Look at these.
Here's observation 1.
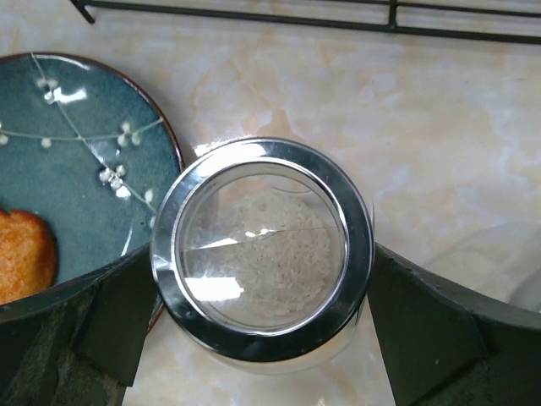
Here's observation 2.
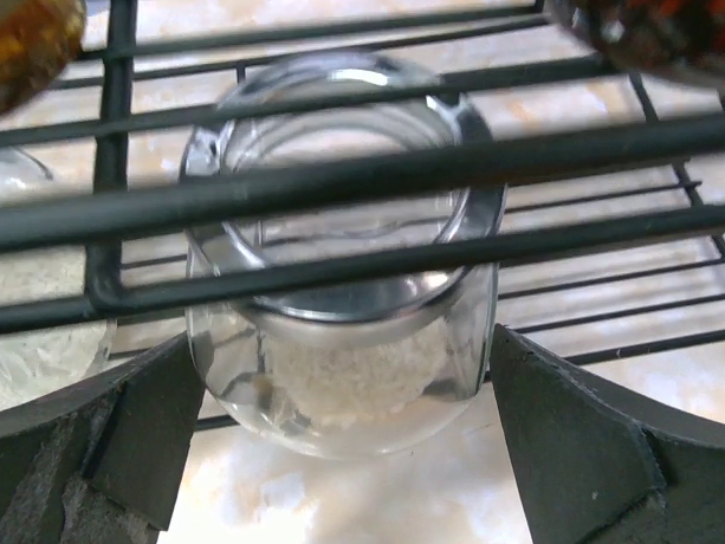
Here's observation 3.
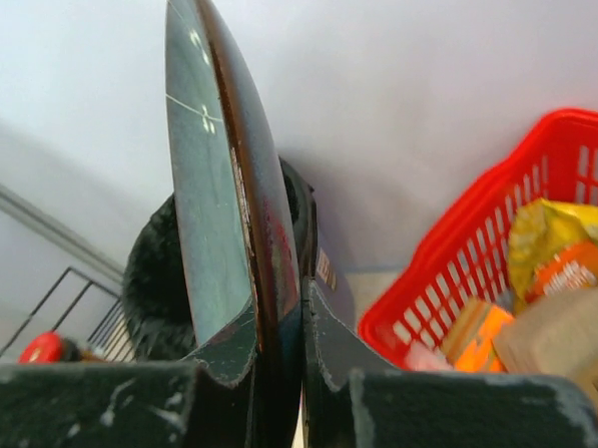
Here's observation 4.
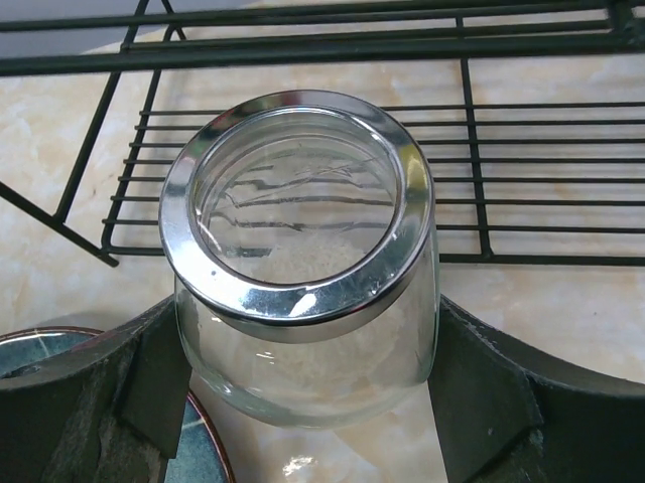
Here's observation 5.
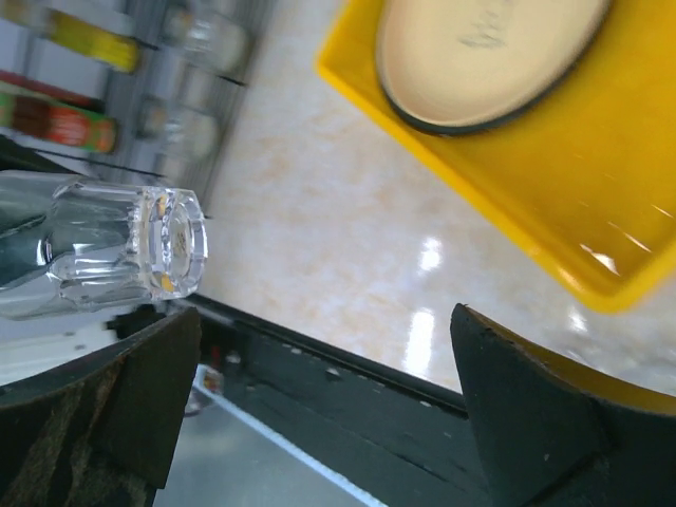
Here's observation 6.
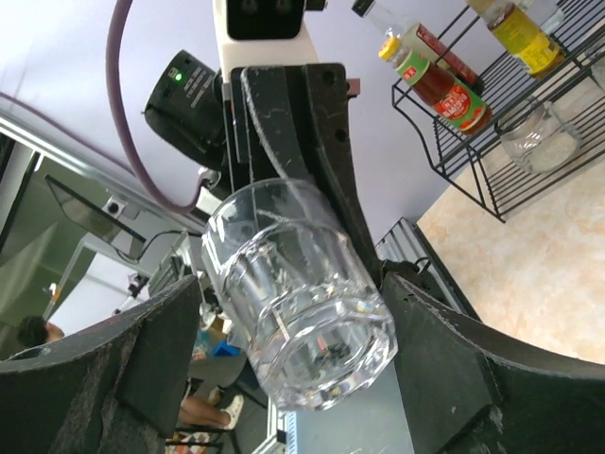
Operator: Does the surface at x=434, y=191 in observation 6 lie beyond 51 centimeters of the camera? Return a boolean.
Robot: true
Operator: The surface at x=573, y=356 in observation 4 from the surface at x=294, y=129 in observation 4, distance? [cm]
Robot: A straight line from the surface at x=573, y=356 in observation 4 to the surface at x=294, y=129 in observation 4 would be 18 centimeters long.
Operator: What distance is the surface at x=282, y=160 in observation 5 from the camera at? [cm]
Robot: The distance between the camera and the surface at x=282, y=160 in observation 5 comes out to 56 centimeters.
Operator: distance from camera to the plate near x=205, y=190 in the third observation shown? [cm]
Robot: Seen from the camera, the plate near x=205, y=190 in the third observation shown lies at a depth of 22 centimeters.
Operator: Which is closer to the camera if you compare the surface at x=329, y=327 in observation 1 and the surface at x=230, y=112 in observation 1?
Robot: Looking at the surface at x=329, y=327 in observation 1 and the surface at x=230, y=112 in observation 1, the camera sits closer to the surface at x=329, y=327 in observation 1.
